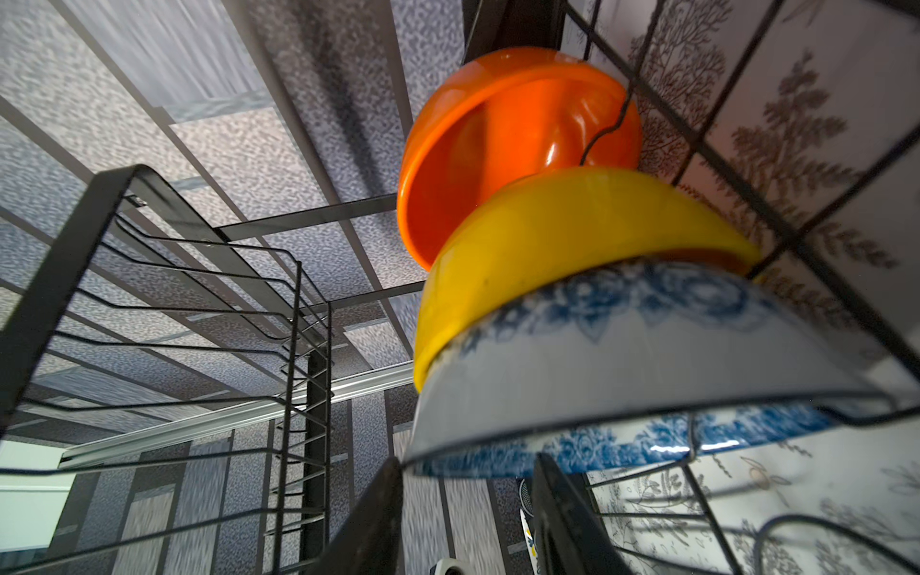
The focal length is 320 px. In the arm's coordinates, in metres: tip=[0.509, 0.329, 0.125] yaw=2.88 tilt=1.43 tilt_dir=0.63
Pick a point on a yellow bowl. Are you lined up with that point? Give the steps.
Yellow bowl: at (563, 222)
Where the gripper would land if lowered straight down: (811, 387)
Error right in the picture ≈ -0.053 m
Error up in the picture ≈ 0.033 m
Picture right, in the arm's axes = (cos(yaw), sin(yaw)) = (cos(2.88), sin(2.88)) = (-0.966, 0.259)
Picture up, in the arm's axes = (-sin(yaw), cos(yaw)) = (-0.259, -0.966)
Move = error right · picture right + error up · picture up = -0.053 · (-0.966, 0.259) + 0.033 · (-0.259, -0.966) = (0.043, -0.046) m
Target = tip + move = (0.509, 0.329) + (0.043, -0.046) = (0.552, 0.283) m
Distance to move = √(0.043² + (-0.046)²) = 0.063 m
Lined up (within 0.02 m)? 0.063 ≥ 0.02, so no
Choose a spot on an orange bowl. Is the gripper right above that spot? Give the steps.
Orange bowl: at (509, 122)
Where the gripper would land if lowered straight down: (811, 387)
Error right in the picture ≈ -0.130 m
Error up in the picture ≈ -0.033 m, after correcting for the viewing angle (in raw pixels, the point is above the landing spot)
Picture right, in the arm's axes = (cos(yaw), sin(yaw)) = (cos(2.88), sin(2.88)) = (-0.966, 0.259)
Picture up, in the arm's axes = (-sin(yaw), cos(yaw)) = (-0.259, -0.966)
Move = error right · picture right + error up · picture up = -0.130 · (-0.966, 0.259) + (-0.033) · (-0.259, -0.966) = (0.134, -0.002) m
Target = tip + move = (0.509, 0.329) + (0.134, -0.002) = (0.643, 0.327) m
Distance to move = √(0.134² + (-0.002)²) = 0.134 m
Lined up (within 0.02 m)? 0.134 ≥ 0.02, so no
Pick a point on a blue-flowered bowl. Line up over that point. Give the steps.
Blue-flowered bowl: at (582, 376)
Where the gripper would land if lowered straight down: (811, 387)
Error right in the picture ≈ -0.022 m
Error up in the picture ≈ 0.049 m
Picture right, in the arm's axes = (cos(yaw), sin(yaw)) = (cos(2.88), sin(2.88)) = (-0.966, 0.259)
Picture up, in the arm's axes = (-sin(yaw), cos(yaw)) = (-0.259, -0.966)
Move = error right · picture right + error up · picture up = -0.022 · (-0.966, 0.259) + 0.049 · (-0.259, -0.966) = (0.009, -0.053) m
Target = tip + move = (0.509, 0.329) + (0.009, -0.053) = (0.518, 0.276) m
Distance to move = √(0.009² + (-0.053)²) = 0.054 m
Lined up before moving (within 0.02 m)? 0.054 ≥ 0.02, so no
